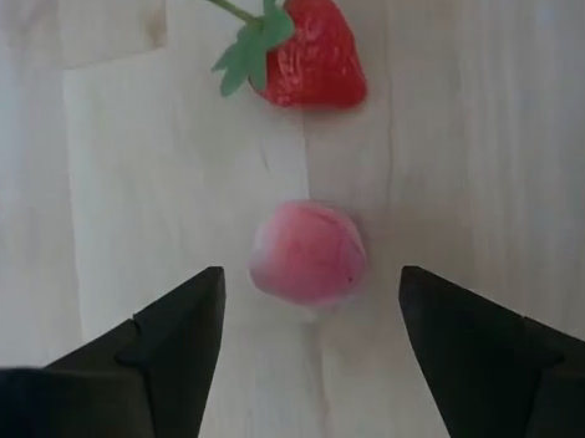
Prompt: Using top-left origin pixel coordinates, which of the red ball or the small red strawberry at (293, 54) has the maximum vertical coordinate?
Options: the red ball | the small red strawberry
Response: the red ball

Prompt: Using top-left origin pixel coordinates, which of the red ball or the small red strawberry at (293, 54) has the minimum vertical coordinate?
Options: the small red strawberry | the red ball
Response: the small red strawberry

